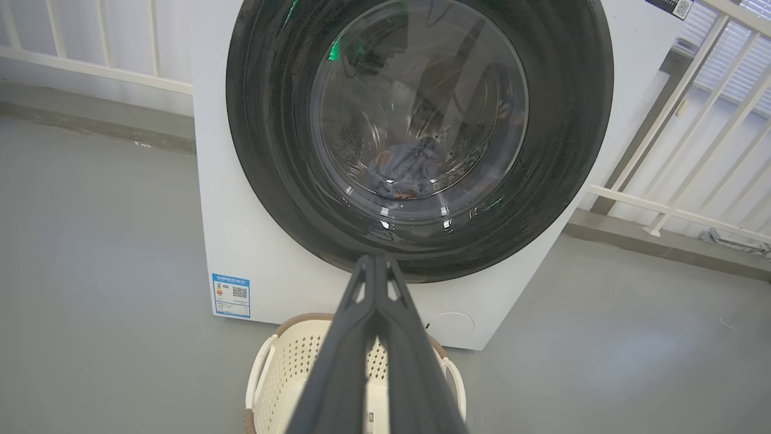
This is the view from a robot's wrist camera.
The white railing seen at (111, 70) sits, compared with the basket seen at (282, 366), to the left in the photo.
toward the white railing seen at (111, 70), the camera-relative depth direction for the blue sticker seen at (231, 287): farther
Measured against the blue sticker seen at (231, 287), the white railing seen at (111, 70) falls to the left in the image.
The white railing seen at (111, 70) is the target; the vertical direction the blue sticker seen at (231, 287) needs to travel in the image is up.
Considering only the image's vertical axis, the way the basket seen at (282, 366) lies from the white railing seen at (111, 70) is down.
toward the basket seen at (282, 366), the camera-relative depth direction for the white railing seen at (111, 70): closer
